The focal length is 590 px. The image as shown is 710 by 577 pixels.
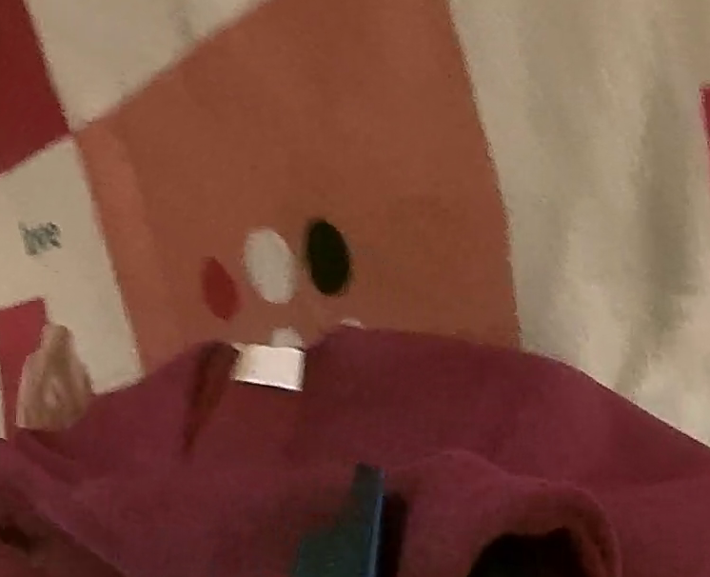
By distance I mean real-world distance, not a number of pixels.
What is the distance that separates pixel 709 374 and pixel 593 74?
10.8 cm

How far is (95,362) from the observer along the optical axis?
385 millimetres

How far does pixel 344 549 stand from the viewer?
0.087 meters

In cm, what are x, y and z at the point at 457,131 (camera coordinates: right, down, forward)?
(3.8, -6.0, 21.7)

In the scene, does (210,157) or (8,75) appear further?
(8,75)

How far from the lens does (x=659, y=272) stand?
178mm

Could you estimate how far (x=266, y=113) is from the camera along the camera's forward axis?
0.855 feet

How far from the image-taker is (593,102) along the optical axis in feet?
0.606

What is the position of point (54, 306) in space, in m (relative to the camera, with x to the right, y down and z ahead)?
(-0.222, 0.009, 0.394)

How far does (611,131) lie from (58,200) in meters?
0.339

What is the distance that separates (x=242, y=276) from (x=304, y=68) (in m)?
0.114

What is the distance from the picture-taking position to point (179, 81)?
0.279m

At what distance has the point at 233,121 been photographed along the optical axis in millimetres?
272

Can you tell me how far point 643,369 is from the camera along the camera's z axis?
178mm

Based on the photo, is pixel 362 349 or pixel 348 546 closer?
pixel 348 546

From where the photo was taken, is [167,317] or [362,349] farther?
[167,317]

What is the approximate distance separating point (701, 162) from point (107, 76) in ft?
0.983

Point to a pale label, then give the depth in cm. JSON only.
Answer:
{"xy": [269, 368], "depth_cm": 27.5}
